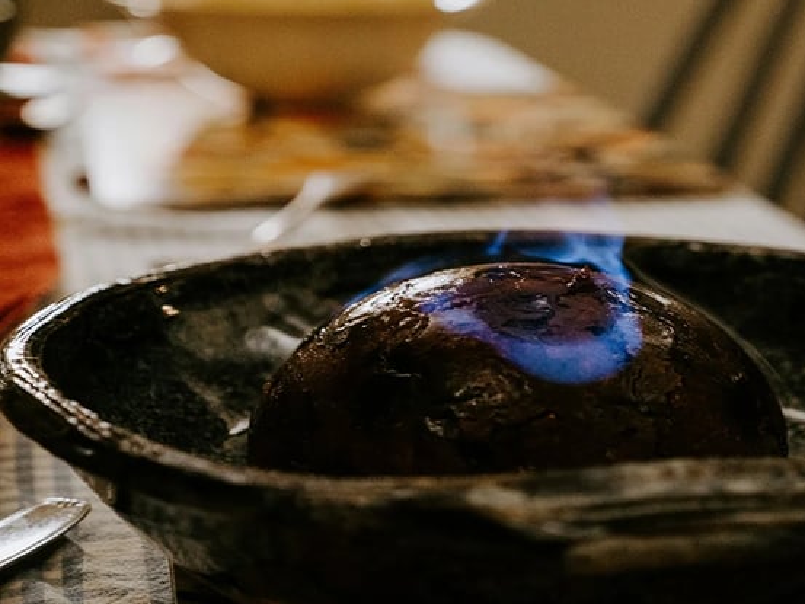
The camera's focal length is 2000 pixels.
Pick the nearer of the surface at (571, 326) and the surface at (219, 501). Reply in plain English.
The surface at (219, 501), by the look of it.
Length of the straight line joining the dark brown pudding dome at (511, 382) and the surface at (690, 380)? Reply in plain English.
They're about 5.6cm apart.
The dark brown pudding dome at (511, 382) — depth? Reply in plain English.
57.9cm from the camera.
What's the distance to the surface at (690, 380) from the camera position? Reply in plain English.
Its depth is about 59.8cm.
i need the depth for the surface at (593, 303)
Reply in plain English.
I'd say 61.5cm.
